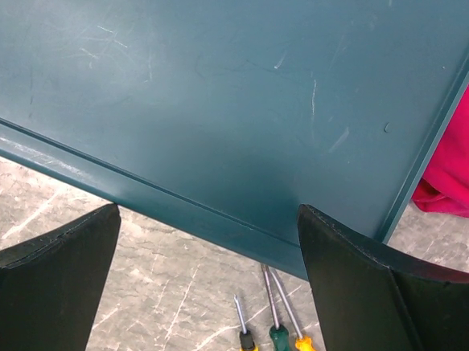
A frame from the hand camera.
Prompt: How far are the gripper fingertips from the screwdriver near [248, 348]?
Response: Around 0.239 m

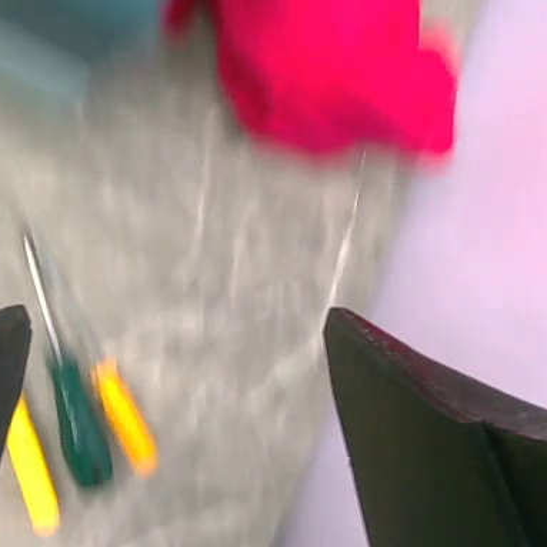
Prompt: How far are the gripper fingertips from the screwdriver near [86, 447]?
Response: Around 0.214 m

